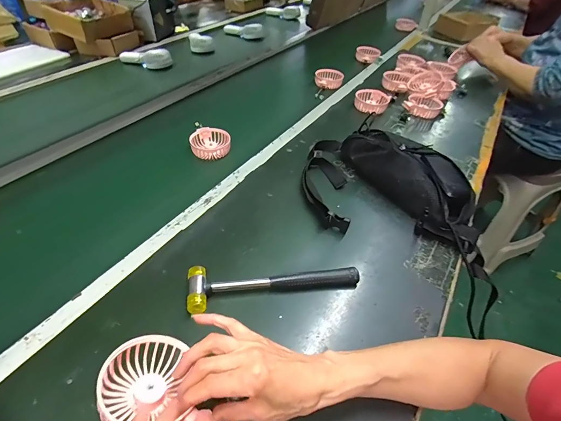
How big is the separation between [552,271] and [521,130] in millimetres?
773

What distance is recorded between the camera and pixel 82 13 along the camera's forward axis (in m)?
1.128

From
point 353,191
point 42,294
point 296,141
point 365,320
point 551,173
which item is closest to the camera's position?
point 365,320

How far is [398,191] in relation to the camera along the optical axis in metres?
0.575

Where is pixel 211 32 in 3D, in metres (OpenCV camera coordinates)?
(-0.289, -0.742, 1.356)

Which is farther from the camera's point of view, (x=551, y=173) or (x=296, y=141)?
(x=551, y=173)

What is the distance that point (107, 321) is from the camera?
0.393 metres

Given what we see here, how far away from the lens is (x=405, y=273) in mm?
484

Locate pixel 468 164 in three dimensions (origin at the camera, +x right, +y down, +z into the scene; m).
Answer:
(0.419, -0.101, 0.718)

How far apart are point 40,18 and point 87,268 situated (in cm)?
109.8

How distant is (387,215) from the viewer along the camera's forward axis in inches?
23.06

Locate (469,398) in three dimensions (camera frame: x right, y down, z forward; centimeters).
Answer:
(19.5, 19.4, 32.0)

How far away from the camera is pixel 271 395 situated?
0.271 m

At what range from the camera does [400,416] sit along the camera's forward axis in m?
0.341

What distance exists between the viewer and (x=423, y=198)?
0.546 meters

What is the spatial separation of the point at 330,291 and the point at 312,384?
0.175 m

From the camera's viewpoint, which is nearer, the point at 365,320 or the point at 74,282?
the point at 365,320

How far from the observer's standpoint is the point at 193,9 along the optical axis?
5.716 ft

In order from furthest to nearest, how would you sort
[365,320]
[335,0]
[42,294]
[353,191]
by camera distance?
[335,0]
[353,191]
[42,294]
[365,320]

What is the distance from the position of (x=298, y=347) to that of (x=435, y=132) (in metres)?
0.685

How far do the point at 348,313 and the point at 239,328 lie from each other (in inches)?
6.72

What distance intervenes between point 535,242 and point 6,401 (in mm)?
1700
